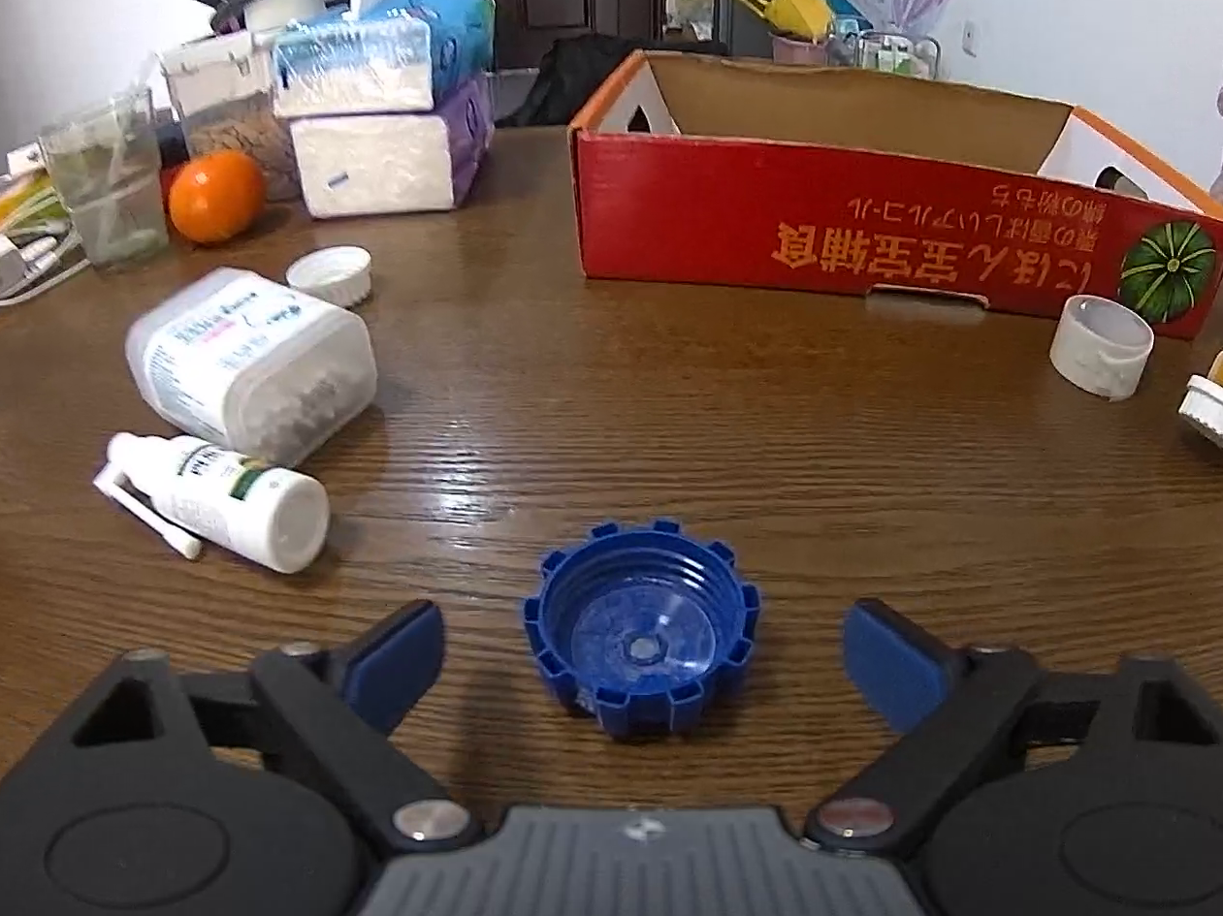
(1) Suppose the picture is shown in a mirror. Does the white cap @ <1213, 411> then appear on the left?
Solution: yes
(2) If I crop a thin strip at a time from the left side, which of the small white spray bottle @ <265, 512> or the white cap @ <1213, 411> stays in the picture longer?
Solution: the white cap
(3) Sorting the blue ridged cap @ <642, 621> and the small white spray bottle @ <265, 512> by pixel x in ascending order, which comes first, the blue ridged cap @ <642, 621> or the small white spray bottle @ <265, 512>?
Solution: the small white spray bottle
